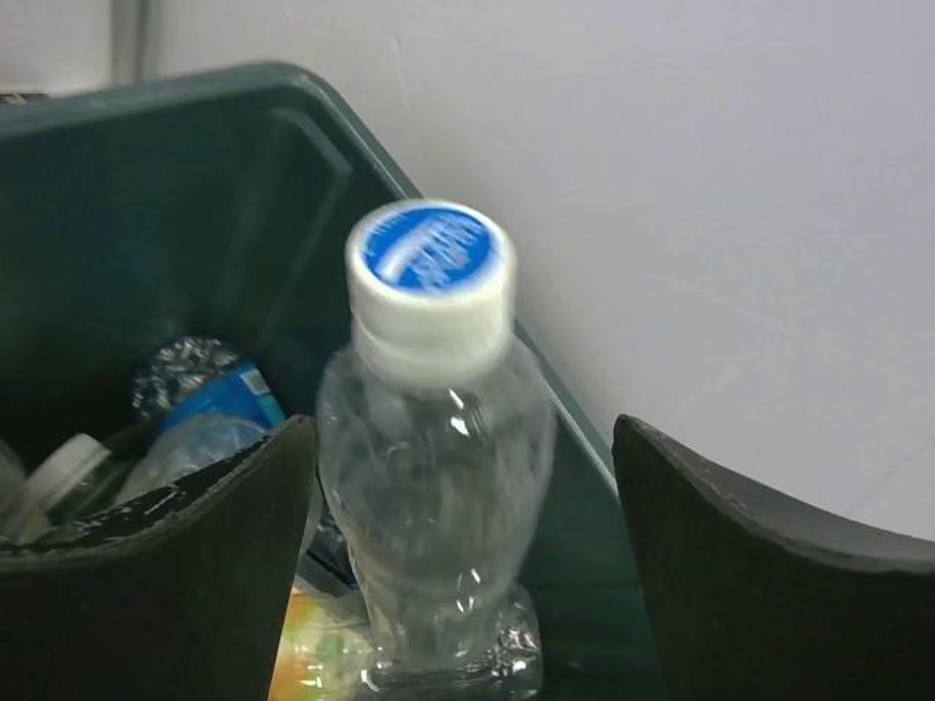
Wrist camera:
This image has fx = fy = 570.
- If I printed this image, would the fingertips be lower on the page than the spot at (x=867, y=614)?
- no
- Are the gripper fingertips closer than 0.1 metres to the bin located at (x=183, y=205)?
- no
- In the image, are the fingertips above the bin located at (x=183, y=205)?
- no
